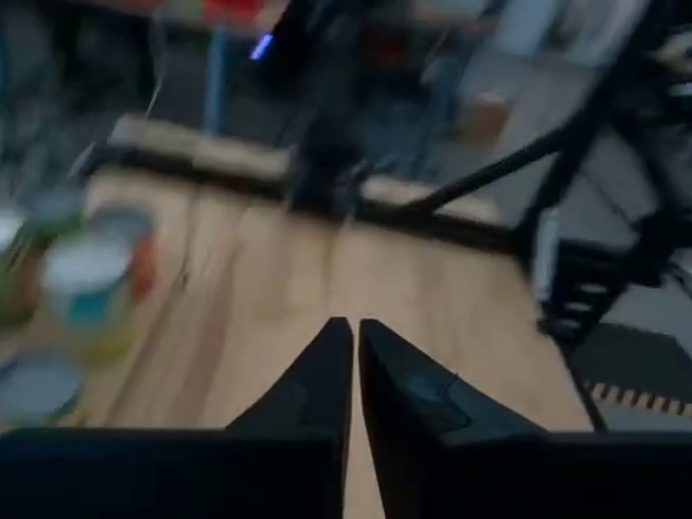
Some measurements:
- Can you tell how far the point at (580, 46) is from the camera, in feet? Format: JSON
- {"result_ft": 13}
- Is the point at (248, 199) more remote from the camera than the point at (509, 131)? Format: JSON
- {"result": false}
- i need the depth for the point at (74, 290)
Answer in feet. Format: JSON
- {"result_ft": 1}
